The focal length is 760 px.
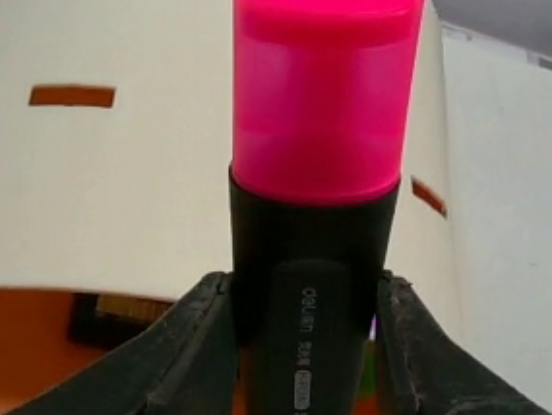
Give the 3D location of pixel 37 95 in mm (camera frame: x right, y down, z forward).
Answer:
(-63, -30, 207)

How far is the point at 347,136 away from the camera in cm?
11.1

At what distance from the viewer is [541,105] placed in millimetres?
694

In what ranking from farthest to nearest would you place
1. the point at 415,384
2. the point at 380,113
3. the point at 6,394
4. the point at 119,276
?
the point at 6,394 → the point at 119,276 → the point at 380,113 → the point at 415,384

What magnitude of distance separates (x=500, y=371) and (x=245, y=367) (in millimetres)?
434

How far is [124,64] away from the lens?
21.4cm

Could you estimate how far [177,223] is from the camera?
191 mm

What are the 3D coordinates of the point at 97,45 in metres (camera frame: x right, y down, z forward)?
(-0.049, -0.045, 0.216)

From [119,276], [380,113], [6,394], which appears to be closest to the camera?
[380,113]

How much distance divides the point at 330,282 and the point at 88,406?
54 millimetres

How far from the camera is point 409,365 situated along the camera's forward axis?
0.095 meters

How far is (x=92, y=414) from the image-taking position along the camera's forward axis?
0.082 m

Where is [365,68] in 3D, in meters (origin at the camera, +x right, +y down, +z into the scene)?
(0.013, -0.019, 0.106)

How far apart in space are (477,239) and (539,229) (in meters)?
0.071

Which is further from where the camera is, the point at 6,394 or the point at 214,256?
the point at 6,394

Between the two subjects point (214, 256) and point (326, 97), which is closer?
point (326, 97)

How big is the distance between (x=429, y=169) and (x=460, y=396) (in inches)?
6.83

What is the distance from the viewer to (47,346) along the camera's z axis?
22.6 cm

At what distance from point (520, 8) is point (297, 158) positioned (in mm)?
648

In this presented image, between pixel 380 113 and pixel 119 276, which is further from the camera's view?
pixel 119 276

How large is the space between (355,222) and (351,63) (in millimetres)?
28

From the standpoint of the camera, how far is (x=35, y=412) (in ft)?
0.274

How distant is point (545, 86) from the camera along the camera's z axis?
0.710m
